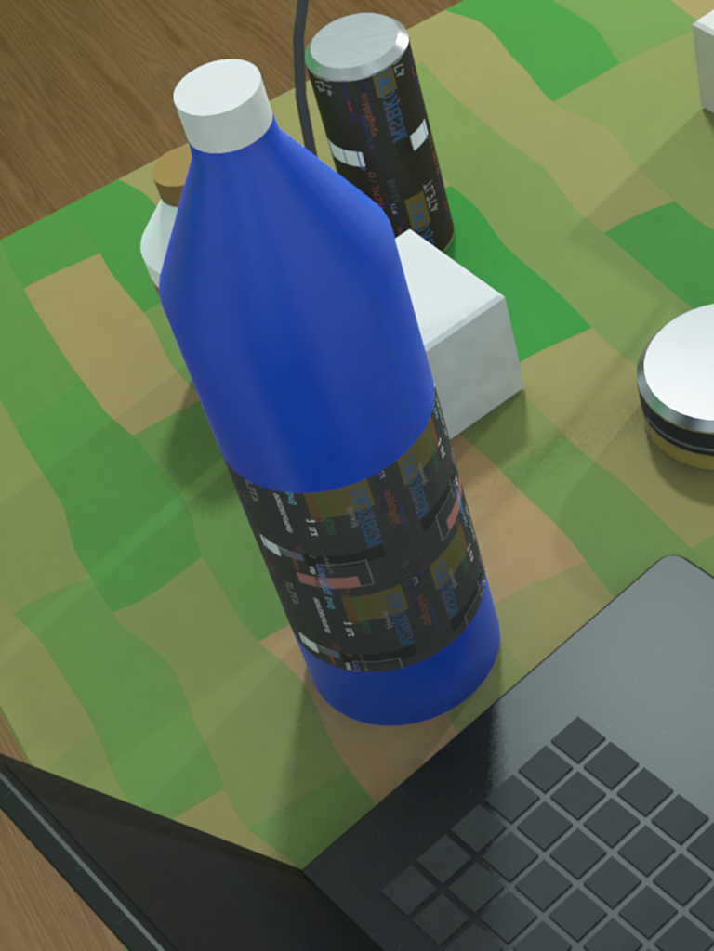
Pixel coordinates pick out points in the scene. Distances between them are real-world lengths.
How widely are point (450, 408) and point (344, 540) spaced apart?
0.199 meters

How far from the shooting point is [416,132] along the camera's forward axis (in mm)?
971

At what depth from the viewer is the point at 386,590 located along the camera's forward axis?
0.764 meters

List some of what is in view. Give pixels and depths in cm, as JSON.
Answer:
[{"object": "bottle", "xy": [324, 410], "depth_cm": 68.9}]

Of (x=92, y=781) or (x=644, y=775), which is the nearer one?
(x=644, y=775)

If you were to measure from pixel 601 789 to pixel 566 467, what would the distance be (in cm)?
19.0

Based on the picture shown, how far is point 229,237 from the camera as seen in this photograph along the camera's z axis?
652mm

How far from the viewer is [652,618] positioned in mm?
824

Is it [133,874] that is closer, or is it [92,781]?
[133,874]

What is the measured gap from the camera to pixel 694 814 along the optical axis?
755 mm

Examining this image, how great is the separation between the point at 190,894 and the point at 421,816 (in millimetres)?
176

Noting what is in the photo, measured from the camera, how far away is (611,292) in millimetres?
983

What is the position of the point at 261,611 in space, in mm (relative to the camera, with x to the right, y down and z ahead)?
(-44, 63, 891)

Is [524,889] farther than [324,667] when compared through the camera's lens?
No

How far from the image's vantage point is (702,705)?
78.9 centimetres

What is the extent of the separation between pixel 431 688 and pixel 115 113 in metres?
1.956

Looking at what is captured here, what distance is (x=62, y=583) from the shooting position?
0.931 meters

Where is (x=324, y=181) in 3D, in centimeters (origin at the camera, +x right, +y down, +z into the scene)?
(-1.1, -10.2, 66.4)
